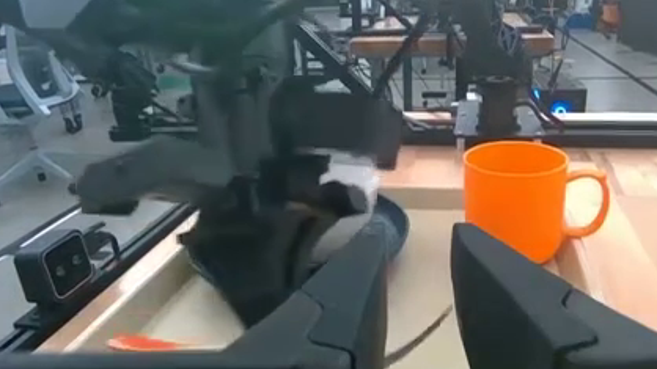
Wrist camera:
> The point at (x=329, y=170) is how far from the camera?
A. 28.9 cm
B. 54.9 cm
A
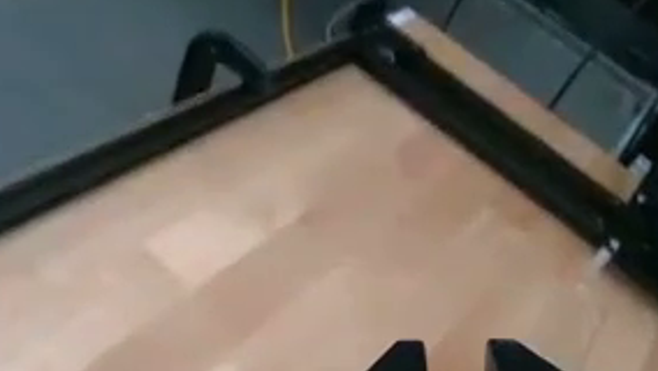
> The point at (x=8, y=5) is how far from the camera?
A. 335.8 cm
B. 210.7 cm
B
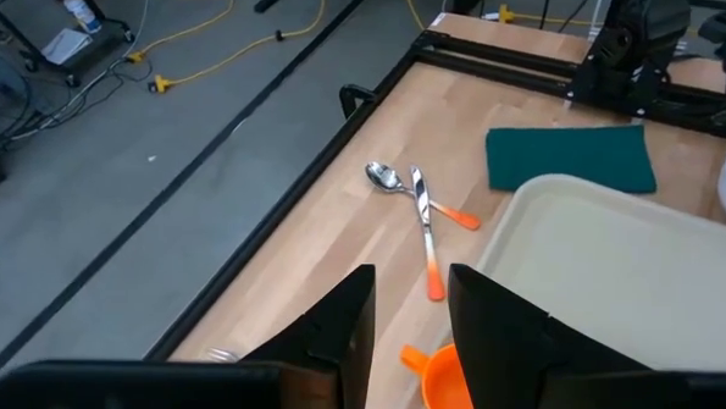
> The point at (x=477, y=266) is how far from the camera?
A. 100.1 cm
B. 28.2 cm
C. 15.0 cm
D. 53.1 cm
D
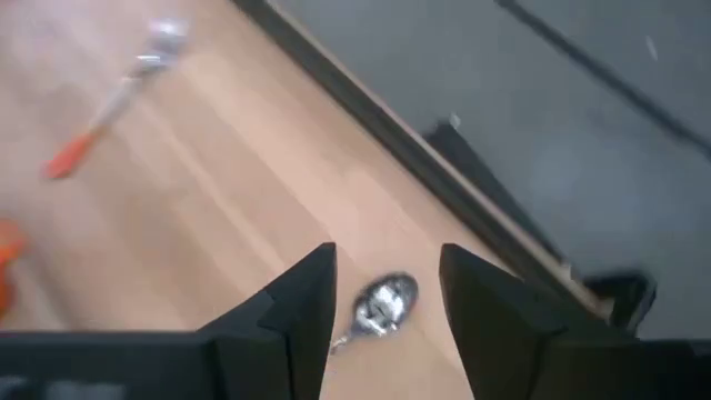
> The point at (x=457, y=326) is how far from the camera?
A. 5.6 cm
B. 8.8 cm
B
